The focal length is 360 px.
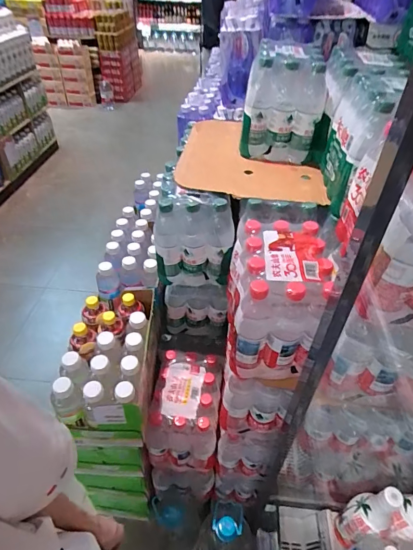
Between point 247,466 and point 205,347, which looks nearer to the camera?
point 247,466

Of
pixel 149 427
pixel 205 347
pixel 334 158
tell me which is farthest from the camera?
pixel 205 347

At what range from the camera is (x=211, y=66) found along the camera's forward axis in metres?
1.529

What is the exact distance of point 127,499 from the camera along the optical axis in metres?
1.141

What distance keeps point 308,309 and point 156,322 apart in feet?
1.701

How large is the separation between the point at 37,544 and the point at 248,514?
33.50 inches

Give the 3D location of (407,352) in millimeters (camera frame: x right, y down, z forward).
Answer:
(331, 128, 594)

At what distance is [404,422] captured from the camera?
0.727m

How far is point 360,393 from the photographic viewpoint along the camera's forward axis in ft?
2.173

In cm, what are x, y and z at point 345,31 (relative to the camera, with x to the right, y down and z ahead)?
(38.4, -67.3, 99.4)

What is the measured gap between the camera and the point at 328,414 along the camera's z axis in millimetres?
729

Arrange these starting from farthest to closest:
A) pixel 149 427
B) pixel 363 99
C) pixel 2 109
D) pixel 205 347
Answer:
pixel 2 109
pixel 205 347
pixel 149 427
pixel 363 99

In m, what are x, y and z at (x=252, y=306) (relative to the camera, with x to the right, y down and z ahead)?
(0.079, 0.055, 0.620)

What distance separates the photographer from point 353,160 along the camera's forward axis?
0.671m

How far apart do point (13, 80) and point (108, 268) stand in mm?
1998

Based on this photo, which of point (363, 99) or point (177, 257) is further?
point (177, 257)

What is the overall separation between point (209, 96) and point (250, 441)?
108.1cm

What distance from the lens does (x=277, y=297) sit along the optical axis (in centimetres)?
59.6

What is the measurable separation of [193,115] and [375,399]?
954 mm

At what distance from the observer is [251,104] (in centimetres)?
85.2

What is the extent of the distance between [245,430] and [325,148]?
70.3 centimetres

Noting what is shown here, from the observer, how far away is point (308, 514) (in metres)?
1.010

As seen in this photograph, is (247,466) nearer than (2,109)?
Yes
